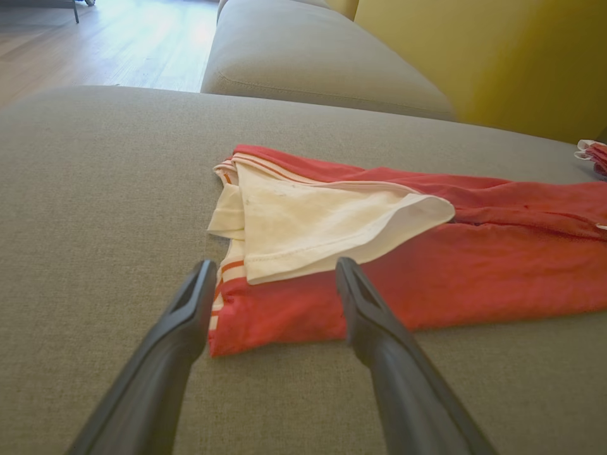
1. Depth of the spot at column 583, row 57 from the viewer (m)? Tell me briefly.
0.62 m.
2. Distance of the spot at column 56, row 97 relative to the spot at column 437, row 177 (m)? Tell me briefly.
About 0.44 m apart.
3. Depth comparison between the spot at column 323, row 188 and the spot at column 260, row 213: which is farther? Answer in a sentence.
The spot at column 323, row 188 is the farther one.
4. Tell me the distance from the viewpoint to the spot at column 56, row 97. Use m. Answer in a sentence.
It's roughly 0.34 m from the lens.
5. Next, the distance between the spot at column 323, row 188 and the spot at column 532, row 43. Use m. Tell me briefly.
About 0.64 m, straight-line.
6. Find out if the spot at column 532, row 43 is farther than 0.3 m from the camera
Yes.
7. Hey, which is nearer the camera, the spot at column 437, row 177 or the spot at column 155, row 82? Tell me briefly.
Closer: the spot at column 437, row 177
